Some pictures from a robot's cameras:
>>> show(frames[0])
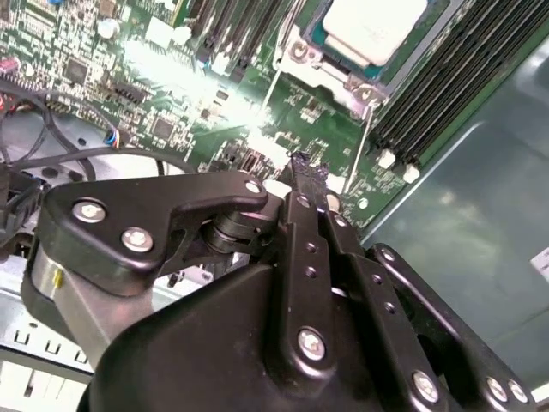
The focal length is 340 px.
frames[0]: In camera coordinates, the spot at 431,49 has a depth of 19.0 cm.
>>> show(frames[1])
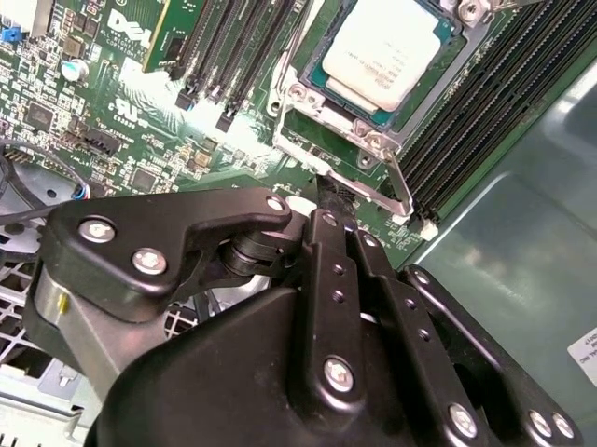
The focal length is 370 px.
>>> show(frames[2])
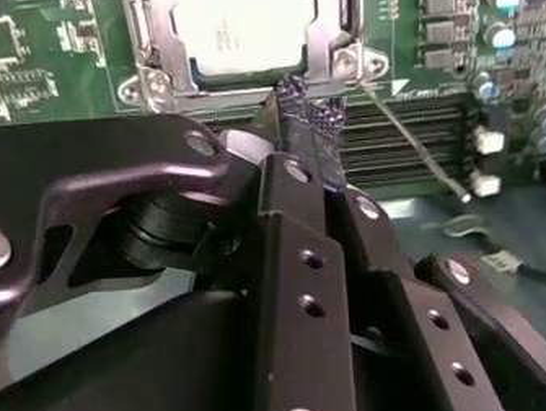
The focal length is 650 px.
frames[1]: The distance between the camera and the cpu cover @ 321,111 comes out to 18.3 cm.
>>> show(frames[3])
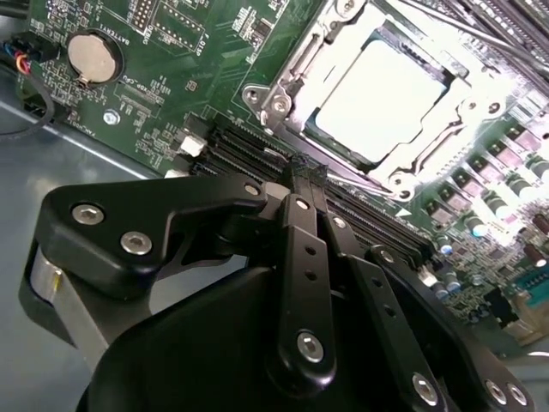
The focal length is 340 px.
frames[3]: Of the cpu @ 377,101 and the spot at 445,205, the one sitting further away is the spot at 445,205.
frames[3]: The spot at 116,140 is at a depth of 17.1 cm.
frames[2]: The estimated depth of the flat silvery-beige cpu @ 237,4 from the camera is 21.8 cm.
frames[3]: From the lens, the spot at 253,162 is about 17.2 cm away.
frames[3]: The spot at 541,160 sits 16.5 cm from the camera.
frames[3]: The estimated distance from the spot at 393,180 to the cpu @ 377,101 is 4.3 cm.
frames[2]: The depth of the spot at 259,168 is 12.6 cm.
